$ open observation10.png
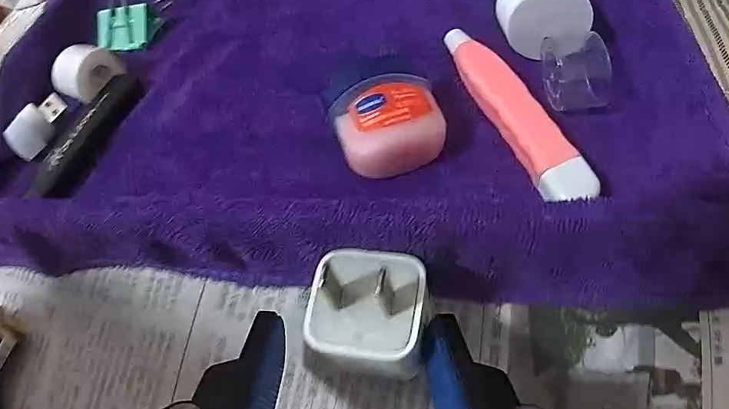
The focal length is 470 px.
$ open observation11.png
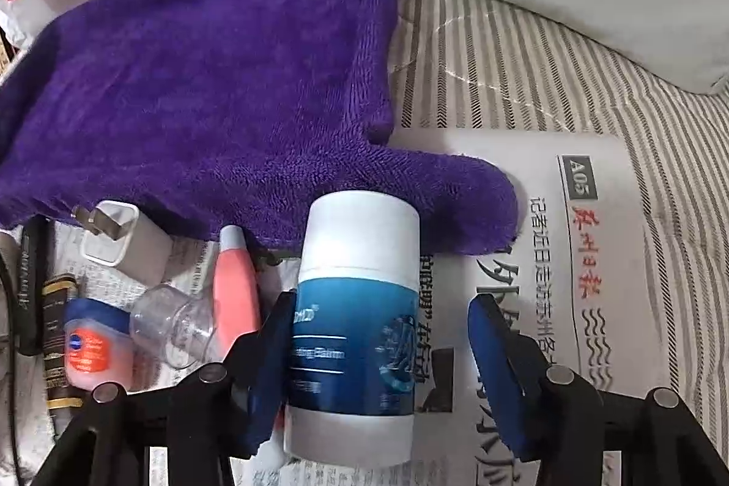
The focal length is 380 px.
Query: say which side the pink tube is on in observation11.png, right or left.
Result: left
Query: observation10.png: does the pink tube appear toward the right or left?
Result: right
